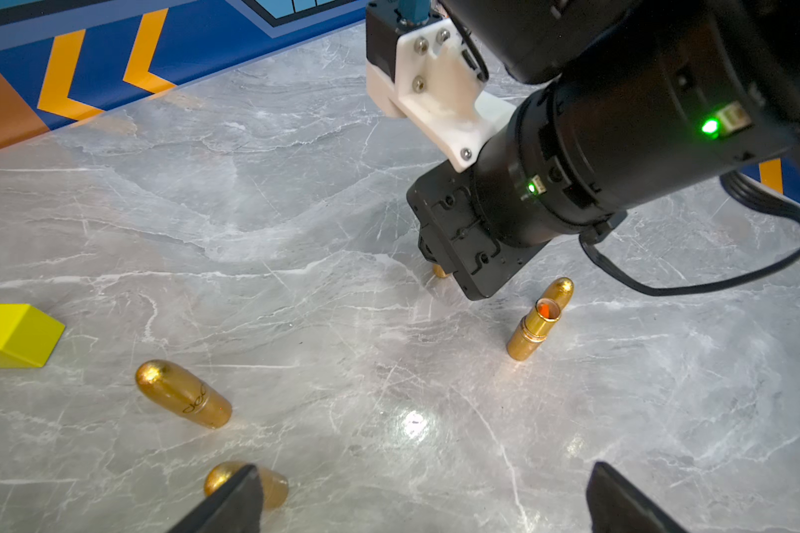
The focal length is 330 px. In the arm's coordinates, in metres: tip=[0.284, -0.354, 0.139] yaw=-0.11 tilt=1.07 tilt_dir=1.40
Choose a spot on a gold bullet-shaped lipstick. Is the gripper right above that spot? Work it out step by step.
Gold bullet-shaped lipstick: at (167, 383)
Where the gripper would land: (407, 508)
Error right in the picture ~ -0.118 m
Error up in the picture ~ 0.044 m
Picture right, in the arm's axes = (cos(yaw), sin(yaw)) = (cos(-0.11), sin(-0.11)) = (0.994, -0.110)
Picture up, in the arm's axes = (-sin(yaw), cos(yaw)) = (0.110, 0.994)
Move = error right * picture right + error up * picture up = -0.118 * (0.994, -0.110) + 0.044 * (0.110, 0.994) = (-0.112, 0.057) m
New position = tip + move = (0.284, -0.354) + (-0.112, 0.057) = (0.172, -0.297) m
Distance to move = sqrt((-0.112)**2 + 0.057**2) = 0.126 m
Lined up (within 0.02 m)? 0.126 >= 0.02, so no
